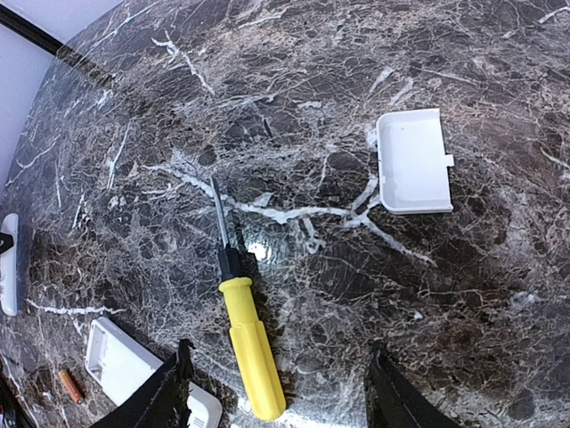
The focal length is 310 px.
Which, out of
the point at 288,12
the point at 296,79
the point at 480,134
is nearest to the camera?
the point at 480,134

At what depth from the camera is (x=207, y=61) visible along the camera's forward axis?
0.796 feet

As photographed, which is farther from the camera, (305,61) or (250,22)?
(250,22)

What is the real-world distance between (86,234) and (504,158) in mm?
340

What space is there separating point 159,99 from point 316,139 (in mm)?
167

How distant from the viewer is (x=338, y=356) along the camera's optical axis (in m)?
0.144

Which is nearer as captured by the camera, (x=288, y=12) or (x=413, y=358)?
(x=413, y=358)

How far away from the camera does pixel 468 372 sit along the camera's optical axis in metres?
0.114

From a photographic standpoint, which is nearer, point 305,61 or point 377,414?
point 377,414

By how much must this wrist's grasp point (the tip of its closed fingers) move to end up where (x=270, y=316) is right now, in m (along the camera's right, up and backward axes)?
(-0.004, -0.006, -0.071)

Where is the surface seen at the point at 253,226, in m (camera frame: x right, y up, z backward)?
(-0.014, -0.007, -0.183)

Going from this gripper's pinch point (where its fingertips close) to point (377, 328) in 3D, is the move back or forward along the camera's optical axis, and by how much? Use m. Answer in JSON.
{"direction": "forward", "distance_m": 0.046}

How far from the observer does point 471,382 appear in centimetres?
11.2

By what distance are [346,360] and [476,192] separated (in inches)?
4.28

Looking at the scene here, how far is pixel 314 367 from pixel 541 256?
132mm

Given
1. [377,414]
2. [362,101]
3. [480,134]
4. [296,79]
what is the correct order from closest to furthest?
[377,414], [480,134], [362,101], [296,79]

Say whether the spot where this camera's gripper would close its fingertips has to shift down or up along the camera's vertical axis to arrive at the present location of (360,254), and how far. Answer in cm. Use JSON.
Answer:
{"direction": "up", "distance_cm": 3.1}

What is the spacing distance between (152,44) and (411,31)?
0.279 meters

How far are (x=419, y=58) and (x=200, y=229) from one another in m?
0.182

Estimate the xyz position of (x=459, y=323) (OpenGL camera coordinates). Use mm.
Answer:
(88, -52, -122)

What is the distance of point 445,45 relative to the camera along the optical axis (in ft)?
0.507

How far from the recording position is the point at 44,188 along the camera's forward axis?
34.4cm

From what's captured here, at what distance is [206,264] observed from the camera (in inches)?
7.53

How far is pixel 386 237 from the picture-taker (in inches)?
5.84

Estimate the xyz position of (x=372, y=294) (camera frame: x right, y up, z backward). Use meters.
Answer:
(0.048, -0.040, -0.145)

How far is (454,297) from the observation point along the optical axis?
127 millimetres

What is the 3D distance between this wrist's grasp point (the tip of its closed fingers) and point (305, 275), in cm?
7.3
